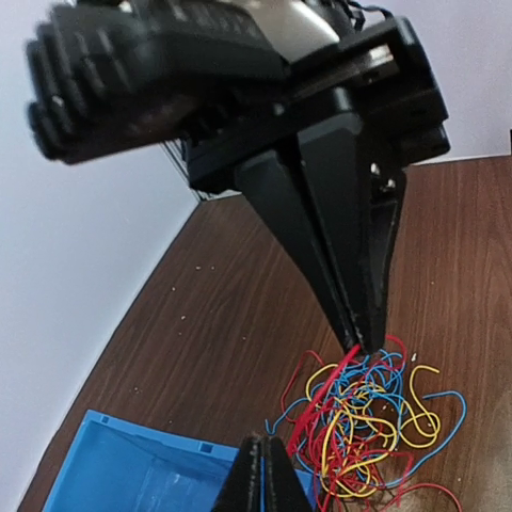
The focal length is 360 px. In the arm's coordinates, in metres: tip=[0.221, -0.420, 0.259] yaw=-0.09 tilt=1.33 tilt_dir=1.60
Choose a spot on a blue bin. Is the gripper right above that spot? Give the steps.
Blue bin: pixel (123, 466)
Where the gripper would land: (262, 453)
Error right in the image ≈ -0.276 m
Error up in the image ≈ 0.084 m (measured in the arm's xy plane; from this camera angle, the point appears below the landing spot)
Image right, in the arm's axes = (cos(yaw), sin(yaw)) = (cos(-0.09), sin(-0.09)) = (0.996, -0.090)
Image up, in the arm's axes = (-sin(yaw), cos(yaw)) = (0.090, 0.996)
Move = error right · image right + error up · image up = -0.276 · (0.996, -0.090) + 0.084 · (0.090, 0.996) = (-0.267, 0.109) m
New position = tip + move = (0.221, -0.420) + (-0.267, 0.109) = (-0.046, -0.311) m
Length of the move = √((-0.267)² + 0.109²) = 0.288 m
Lined up (within 0.02 m)? 0.288 ≥ 0.02, so no
